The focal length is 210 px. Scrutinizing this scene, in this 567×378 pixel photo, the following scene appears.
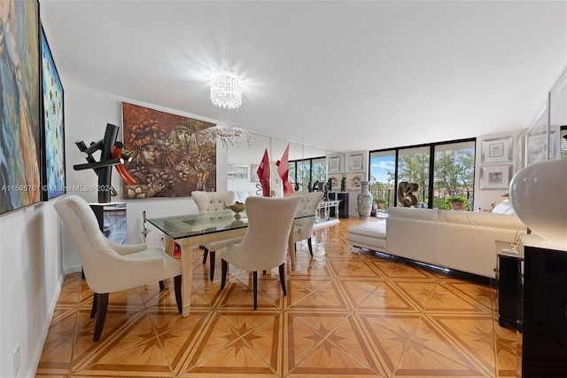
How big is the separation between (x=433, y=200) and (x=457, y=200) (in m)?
1.89

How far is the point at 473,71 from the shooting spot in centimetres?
222

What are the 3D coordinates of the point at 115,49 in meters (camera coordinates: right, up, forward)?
(-1.51, 1.26, 1.90)

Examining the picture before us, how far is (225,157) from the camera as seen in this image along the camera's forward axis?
419 centimetres

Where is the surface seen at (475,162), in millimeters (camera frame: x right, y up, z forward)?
(4725, 644, 5195)

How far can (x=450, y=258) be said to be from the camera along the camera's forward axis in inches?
96.7

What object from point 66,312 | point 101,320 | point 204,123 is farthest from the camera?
point 204,123

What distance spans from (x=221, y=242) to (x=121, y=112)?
2.35 m

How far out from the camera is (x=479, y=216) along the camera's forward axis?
2283 mm

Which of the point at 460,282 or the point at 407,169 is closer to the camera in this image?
the point at 460,282

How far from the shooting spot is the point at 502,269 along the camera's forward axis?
5.36ft

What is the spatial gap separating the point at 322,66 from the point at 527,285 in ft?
7.09

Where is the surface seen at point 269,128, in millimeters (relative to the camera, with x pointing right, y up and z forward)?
(-290, 1283, 4457)

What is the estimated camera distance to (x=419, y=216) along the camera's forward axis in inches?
106

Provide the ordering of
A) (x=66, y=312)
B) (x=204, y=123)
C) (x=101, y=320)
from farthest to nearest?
(x=204, y=123), (x=66, y=312), (x=101, y=320)

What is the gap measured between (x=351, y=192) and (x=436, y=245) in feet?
16.0

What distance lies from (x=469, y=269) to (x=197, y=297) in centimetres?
291

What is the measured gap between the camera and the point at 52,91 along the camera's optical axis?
1.83 meters

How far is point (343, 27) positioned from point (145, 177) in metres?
3.13

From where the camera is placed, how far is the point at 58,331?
1.55m

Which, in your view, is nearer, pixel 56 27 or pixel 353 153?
pixel 56 27

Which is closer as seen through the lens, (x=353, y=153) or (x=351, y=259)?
(x=351, y=259)

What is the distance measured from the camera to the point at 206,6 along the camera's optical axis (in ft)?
4.73
